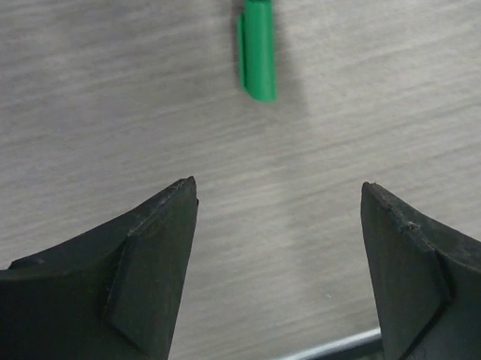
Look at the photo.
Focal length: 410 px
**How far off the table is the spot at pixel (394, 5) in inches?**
0.0 in

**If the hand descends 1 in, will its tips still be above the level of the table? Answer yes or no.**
yes

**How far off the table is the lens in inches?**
6.6 in

